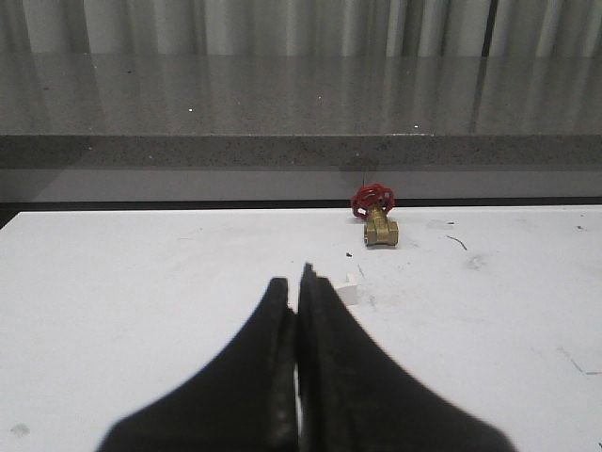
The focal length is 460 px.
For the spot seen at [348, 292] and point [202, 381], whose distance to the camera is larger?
spot seen at [348, 292]
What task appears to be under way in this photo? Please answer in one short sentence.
The gripper appears to be approaching a small white block on the table, possibly to pick it up.
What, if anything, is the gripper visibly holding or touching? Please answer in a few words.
Nothing clearly visible in its grasp.
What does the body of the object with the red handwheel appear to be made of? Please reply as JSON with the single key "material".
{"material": "brass-coloured metal"}
